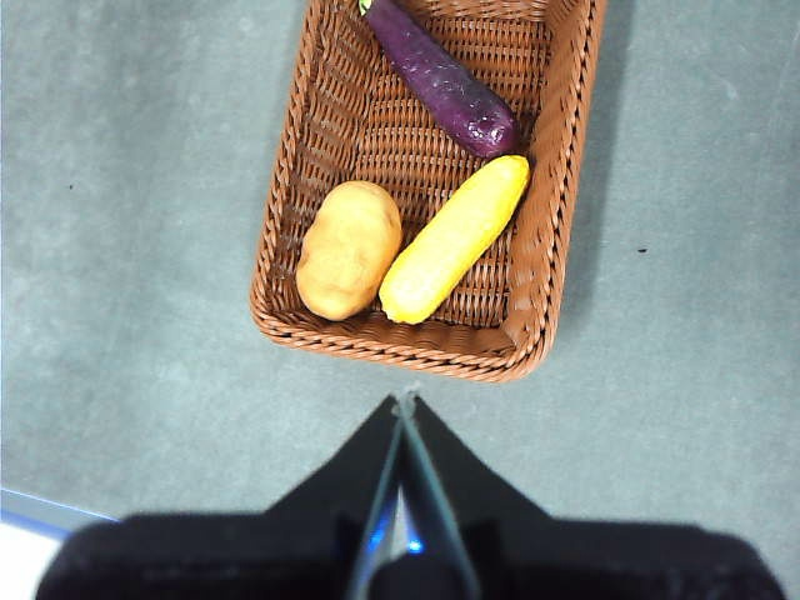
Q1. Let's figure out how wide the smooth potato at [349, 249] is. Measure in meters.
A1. roughly 0.056 meters

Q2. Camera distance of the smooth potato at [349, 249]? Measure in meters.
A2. roughly 0.348 meters

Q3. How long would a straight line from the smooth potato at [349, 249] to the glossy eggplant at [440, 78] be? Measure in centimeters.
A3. roughly 13.0 centimeters

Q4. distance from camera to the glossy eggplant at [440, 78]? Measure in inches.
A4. roughly 14.6 inches

